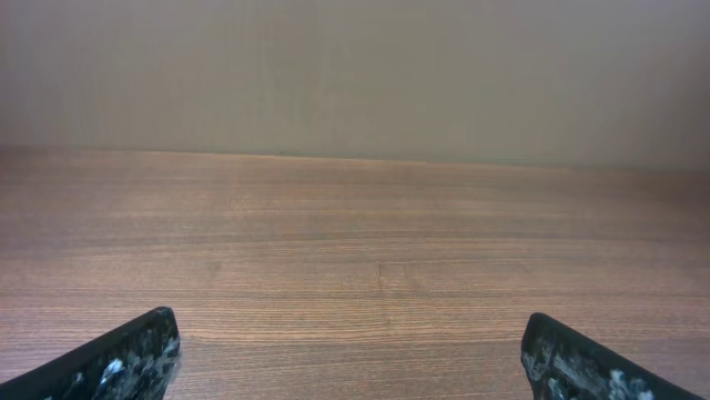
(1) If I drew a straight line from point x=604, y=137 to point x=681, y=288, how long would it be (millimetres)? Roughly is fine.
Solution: 372 millimeters
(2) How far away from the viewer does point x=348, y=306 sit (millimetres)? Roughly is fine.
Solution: 332 millimeters
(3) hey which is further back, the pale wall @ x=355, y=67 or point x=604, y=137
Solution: Point x=604, y=137
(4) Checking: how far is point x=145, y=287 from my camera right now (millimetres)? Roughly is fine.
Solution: 329 millimeters
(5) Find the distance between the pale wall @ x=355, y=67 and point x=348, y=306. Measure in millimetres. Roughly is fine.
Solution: 390 millimeters
